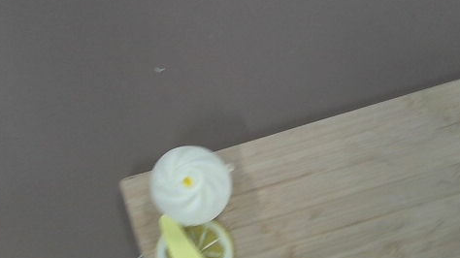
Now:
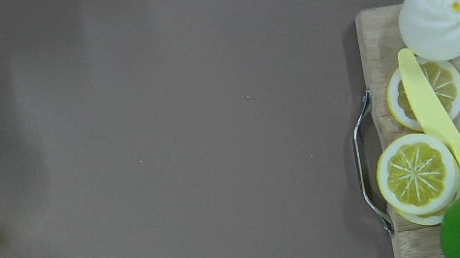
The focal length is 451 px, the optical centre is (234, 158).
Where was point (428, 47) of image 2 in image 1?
[177, 216]
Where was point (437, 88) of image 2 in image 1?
[204, 249]
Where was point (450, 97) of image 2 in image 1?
[219, 255]
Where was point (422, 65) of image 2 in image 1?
[186, 228]
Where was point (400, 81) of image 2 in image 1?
[166, 247]
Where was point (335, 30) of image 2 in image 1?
[108, 198]
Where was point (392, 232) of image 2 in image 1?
out of view
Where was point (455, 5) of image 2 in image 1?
[186, 180]
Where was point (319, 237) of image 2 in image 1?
out of view
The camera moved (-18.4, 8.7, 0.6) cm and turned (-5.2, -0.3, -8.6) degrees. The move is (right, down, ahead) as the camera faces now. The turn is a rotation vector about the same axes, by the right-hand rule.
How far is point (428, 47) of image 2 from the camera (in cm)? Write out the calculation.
Same point in image 1: (177, 216)
Lens distortion: small
Without the rotation = (177, 216) rotated by (5.2, 0.3, 8.6) degrees = (175, 166)
Disparity in x = 175 − 428 = -253 px
Pixels from centre = 175 − 234 = -59 px
Depth = (focal length × move right − pixels from centre × move ahead) ÷ disparity = (451 × (-18.4) − (-59) × 0.6) ÷ (-253) = (-8298.4 − (-35.4)) ÷ (-253) = -8263 ÷ (-253) = 32.7 cm
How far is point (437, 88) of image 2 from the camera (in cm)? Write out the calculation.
Same point in image 1: (204, 249)
Lens distortion: small
Without the rotation = (204, 249) rotated by (5.2, 0.3, 8.6) degrees = (197, 202)
Disparity in x = 197 − 437 = -240 px
Pixels from centre = 197 − 234 = -37 px
Depth = (focal length × move right − pixels from centre × move ahead) ÷ disparity = (451 × (-18.4) − (-37) × 0.6) ÷ (-240) = (-8298.4 − (-22.2)) ÷ (-240) = -8276.2 ÷ (-240) = 34.5 cm
